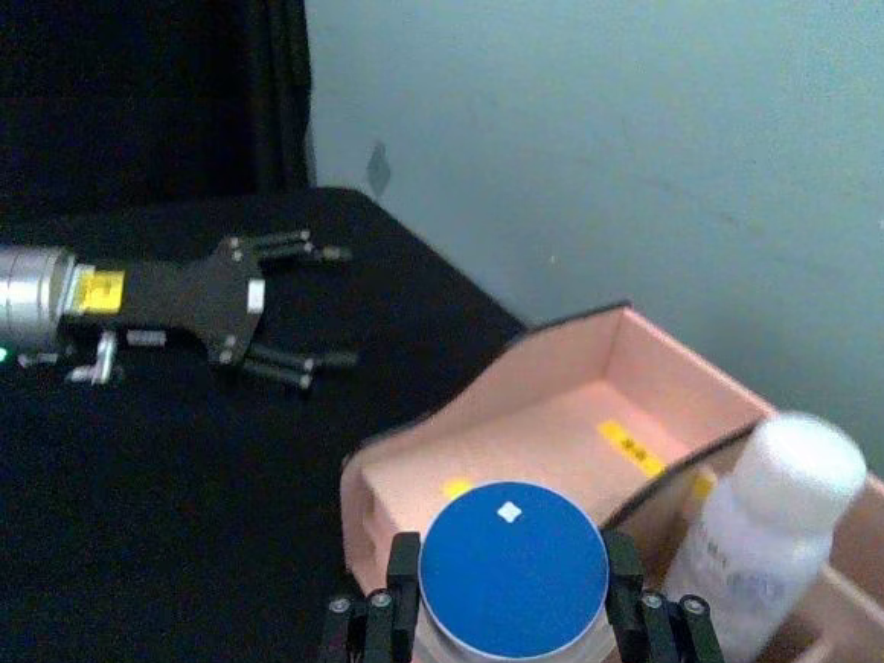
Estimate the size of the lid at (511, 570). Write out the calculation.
True size ≈ 4.6 cm
Endpoints: (419, 570), (607, 570)
Apparent size = 607 − 419 = 188 px
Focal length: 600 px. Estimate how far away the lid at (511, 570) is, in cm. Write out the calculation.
Depth = focal length × true size ÷ apparent size = 600 × 4.6 ÷ 188 = 14.7 cm
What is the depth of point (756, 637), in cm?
22.4
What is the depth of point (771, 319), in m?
0.385
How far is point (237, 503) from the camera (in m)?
0.383
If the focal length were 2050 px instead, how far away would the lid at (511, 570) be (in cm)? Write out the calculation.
Depth = focal length × true size ÷ apparent size = 2050 × 4.6 ÷ 188 = 50.2 cm
